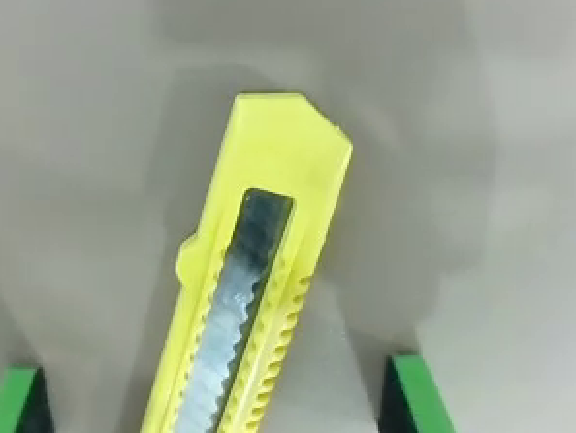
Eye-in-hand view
(1) Which of the spot at x=231, y=30 or the spot at x=458, y=387 is the shorter distance from the camera?
Solution: The spot at x=231, y=30
(2) What depth would a depth sensor at the camera report for the spot at x=309, y=266?
Solution: Roughly 13.0 cm
(3) What's the distance from my viewpoint to the table at x=516, y=189?
Solution: Roughly 13.9 cm
(4) How far does the camera sit from the spot at x=361, y=24?
Solution: Roughly 12.2 cm
(5) Which of these is closer to the viewer: the spot at x=245, y=166 or the spot at x=454, y=245?
Solution: The spot at x=245, y=166
(6) I'm checking: the spot at x=167, y=369 further than 6.9 cm from the camera? Return a boolean.
Solution: True
